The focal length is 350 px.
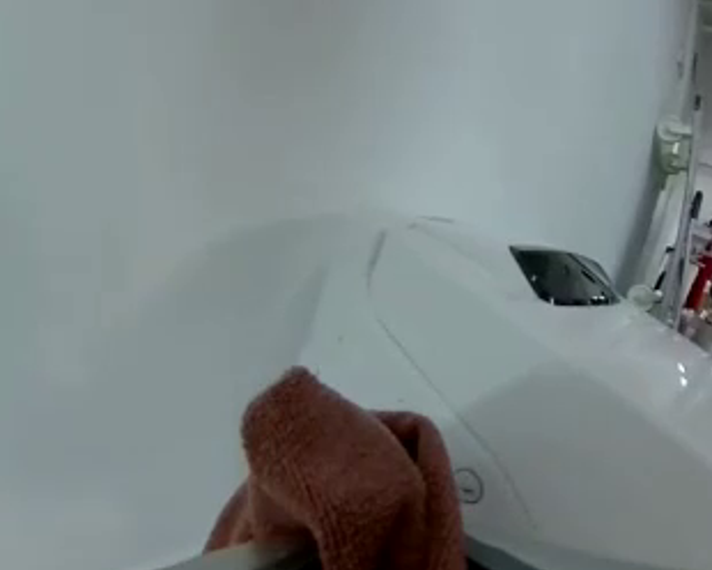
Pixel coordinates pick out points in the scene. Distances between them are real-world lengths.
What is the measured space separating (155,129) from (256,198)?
3.73 inches

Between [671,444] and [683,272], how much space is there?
165.9cm

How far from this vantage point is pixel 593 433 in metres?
0.095

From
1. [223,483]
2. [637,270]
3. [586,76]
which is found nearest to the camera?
[223,483]

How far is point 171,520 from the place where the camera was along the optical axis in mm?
306

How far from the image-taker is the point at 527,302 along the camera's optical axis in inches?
5.71

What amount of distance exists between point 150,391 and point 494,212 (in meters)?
0.527

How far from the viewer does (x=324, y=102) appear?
306 mm

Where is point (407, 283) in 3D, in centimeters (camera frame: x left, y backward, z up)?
(-2.6, -17.3, 0.1)

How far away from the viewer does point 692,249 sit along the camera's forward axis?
1152 mm

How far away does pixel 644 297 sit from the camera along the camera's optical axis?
1246 mm

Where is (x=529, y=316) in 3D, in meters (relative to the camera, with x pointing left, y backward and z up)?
(-0.070, -0.131, -0.011)

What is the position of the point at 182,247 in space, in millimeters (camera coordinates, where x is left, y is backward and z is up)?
(135, -265, 33)

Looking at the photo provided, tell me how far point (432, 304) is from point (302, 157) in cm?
21.1

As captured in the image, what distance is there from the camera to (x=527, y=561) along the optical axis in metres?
0.059

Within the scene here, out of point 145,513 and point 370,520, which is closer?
point 370,520

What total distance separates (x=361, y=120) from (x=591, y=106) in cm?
68.6

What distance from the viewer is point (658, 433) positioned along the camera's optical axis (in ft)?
0.266

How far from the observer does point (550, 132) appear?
58.7 centimetres

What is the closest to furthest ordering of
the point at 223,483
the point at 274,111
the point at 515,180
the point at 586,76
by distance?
1. the point at 274,111
2. the point at 223,483
3. the point at 515,180
4. the point at 586,76

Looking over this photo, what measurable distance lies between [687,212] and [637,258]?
0.756m

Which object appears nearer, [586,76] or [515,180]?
[515,180]

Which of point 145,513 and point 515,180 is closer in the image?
point 145,513
